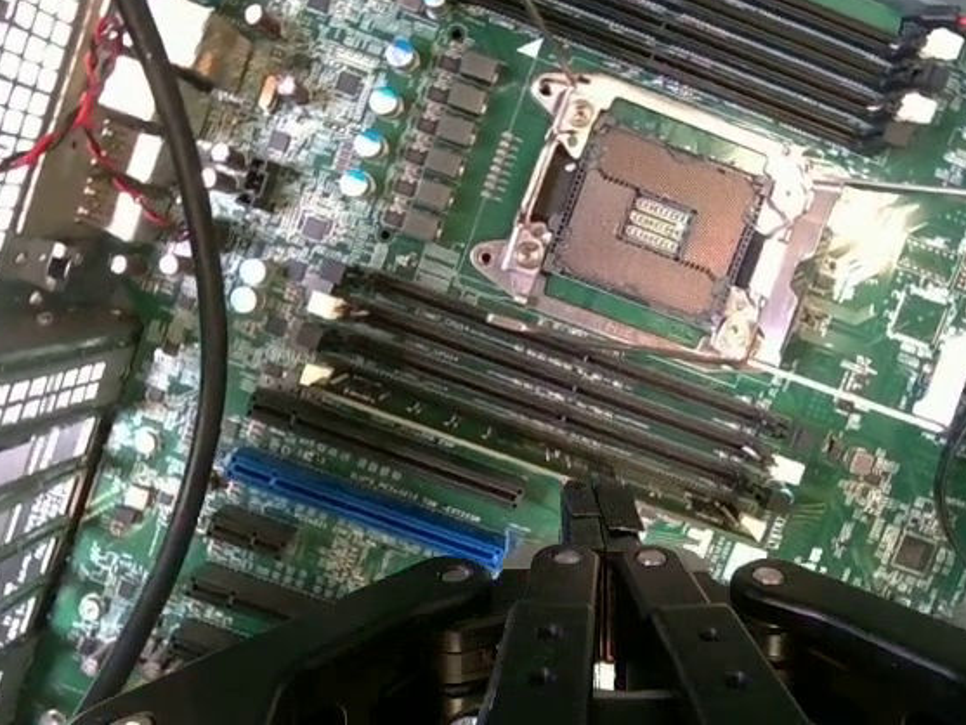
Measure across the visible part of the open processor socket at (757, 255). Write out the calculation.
True size: about 7.1 cm
Edge pixels: (727, 360), (792, 140)
Apparent size = sqrt((792 - 727)^2 + (360 - 140)^2) = 229 px
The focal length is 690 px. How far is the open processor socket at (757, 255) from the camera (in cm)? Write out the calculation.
Depth = focal length * true size / apparent size = 690 * 7.1 / 229 = 21.4 cm
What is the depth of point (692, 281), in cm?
21.6
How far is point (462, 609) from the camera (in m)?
0.098
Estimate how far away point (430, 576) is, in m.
0.103
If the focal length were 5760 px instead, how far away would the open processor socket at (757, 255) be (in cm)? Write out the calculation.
Depth = focal length * true size / apparent size = 5760 * 7.1 / 229 = 178.6 cm
